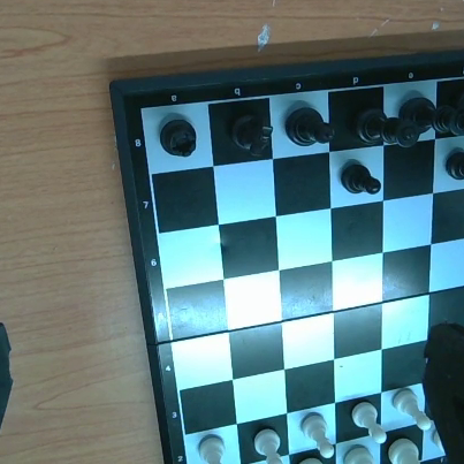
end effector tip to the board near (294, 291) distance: 0.17 m
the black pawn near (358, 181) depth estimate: 0.24 m
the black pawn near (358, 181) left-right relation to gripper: Right
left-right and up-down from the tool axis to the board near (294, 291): 0.04 m right, 0.09 m down
